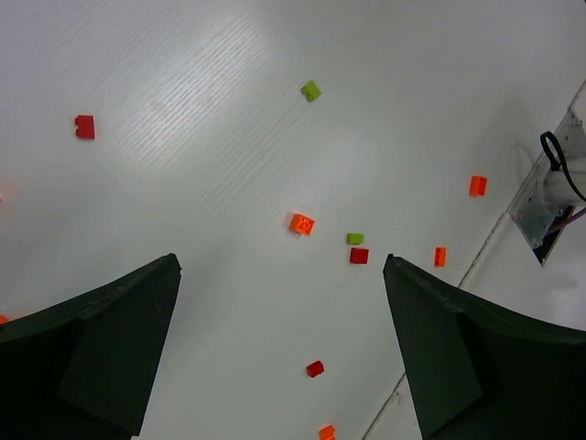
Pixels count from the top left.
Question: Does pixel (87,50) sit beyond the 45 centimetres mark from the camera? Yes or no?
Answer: No.

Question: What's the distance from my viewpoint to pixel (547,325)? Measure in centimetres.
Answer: Looks like 8 centimetres.

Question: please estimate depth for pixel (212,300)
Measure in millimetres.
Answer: Roughly 315 millimetres from the viewpoint.

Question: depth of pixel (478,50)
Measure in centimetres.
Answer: Maybe 43 centimetres.

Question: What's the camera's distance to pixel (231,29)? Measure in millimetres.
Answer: It's 296 millimetres away.

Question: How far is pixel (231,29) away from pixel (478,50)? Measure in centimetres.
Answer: Estimated: 31 centimetres.

